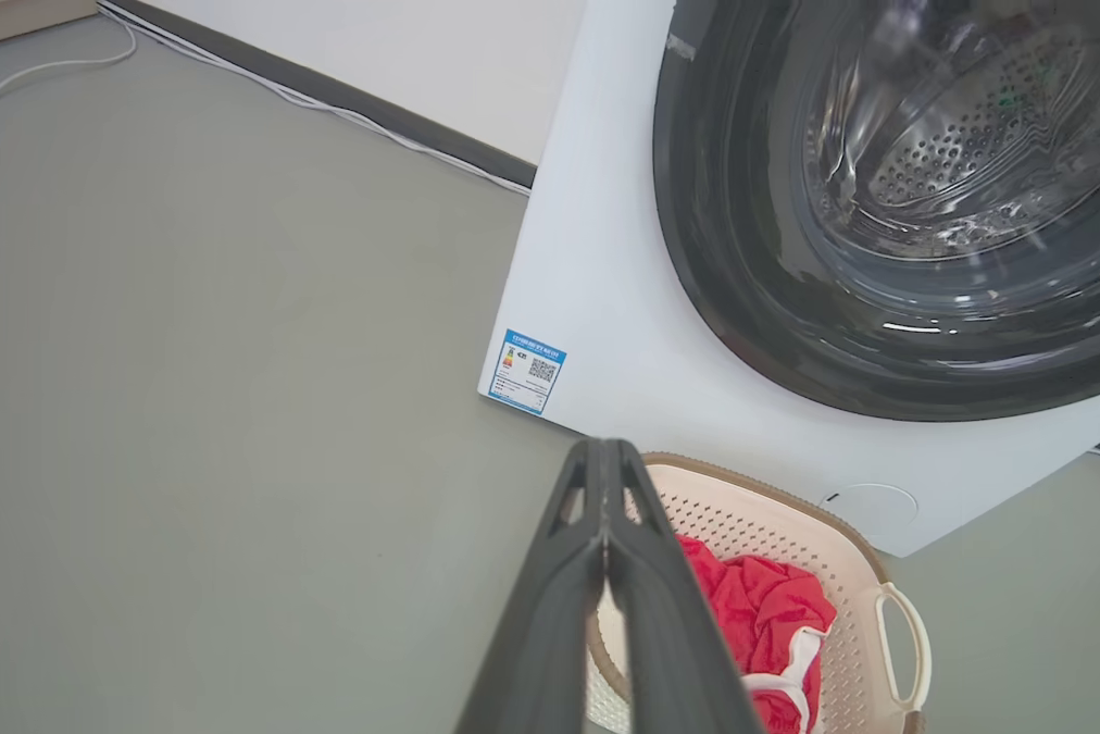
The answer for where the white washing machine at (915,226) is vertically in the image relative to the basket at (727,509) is up.
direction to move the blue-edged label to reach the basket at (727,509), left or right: right
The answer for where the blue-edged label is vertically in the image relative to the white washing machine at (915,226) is down.
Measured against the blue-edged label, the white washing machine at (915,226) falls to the right in the image.
